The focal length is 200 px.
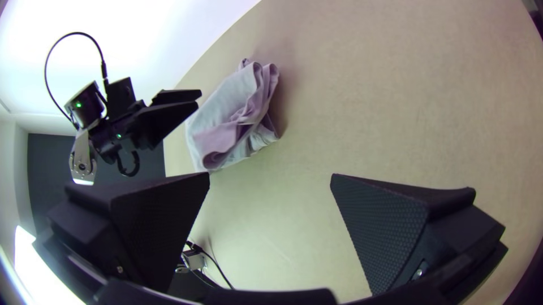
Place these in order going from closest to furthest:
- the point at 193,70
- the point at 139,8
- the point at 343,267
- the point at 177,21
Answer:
the point at 343,267 < the point at 139,8 < the point at 177,21 < the point at 193,70

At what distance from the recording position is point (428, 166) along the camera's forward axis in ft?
0.54

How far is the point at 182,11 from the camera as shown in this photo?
0.39 m

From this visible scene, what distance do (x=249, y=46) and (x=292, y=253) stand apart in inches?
16.60

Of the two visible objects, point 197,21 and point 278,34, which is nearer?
point 278,34

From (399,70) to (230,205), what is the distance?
0.42 metres

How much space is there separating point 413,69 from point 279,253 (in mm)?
369

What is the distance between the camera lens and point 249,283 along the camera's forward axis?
369 millimetres

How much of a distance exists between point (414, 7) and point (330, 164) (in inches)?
10.03

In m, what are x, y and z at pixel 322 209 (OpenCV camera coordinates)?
(0.075, 0.119, 0.260)

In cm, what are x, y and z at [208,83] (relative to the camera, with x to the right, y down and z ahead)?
(-17.1, -12.6, 51.4)

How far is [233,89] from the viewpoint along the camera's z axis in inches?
13.75

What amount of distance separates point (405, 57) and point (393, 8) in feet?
0.25

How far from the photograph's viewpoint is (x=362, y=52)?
226 mm

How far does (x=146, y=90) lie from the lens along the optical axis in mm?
720

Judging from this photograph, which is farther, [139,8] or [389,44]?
[139,8]

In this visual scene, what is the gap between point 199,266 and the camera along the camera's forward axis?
0.53m

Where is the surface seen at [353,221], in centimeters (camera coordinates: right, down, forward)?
(3.9, 4.4, 7.8)

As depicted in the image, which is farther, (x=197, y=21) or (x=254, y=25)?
(x=197, y=21)

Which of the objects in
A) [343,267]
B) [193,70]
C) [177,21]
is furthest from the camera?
[193,70]

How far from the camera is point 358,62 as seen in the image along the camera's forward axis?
23.1 centimetres

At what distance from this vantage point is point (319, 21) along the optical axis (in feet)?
0.90

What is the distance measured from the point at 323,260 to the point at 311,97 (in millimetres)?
257
